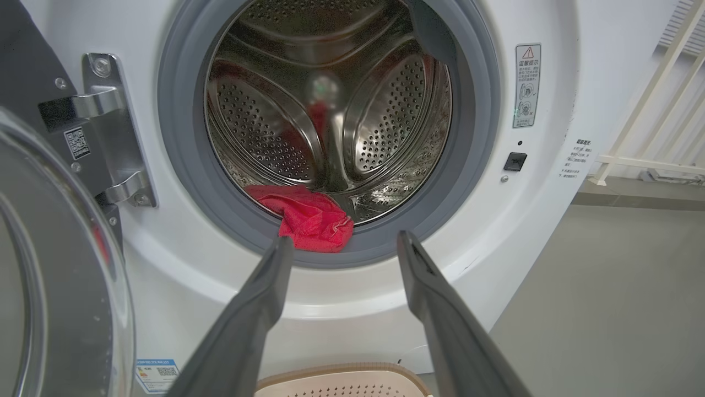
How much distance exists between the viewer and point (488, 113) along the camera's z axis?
26.8 cm

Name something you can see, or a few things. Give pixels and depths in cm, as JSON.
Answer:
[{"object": "steel drum", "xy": [264, 132], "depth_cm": 59.4}]

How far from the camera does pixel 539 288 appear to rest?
769 millimetres

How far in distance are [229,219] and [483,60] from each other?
0.296 metres

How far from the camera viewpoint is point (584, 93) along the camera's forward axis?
25.3 cm

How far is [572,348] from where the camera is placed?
604 mm

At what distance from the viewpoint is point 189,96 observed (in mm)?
220

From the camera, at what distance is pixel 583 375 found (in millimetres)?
550

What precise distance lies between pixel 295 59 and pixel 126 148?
365mm

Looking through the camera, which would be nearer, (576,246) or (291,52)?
(291,52)

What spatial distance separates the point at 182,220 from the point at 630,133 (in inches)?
67.44

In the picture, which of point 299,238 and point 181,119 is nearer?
point 181,119

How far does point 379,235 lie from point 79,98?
1.039ft

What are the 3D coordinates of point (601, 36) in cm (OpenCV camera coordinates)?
(22.5, -14.0, 22.7)

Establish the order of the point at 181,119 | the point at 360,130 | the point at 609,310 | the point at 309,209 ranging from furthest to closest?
the point at 609,310 > the point at 360,130 > the point at 309,209 > the point at 181,119

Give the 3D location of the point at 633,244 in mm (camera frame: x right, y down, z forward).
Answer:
(1111, 209, 1002)

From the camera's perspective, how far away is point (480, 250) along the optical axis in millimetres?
353

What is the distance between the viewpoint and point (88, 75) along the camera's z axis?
196 millimetres
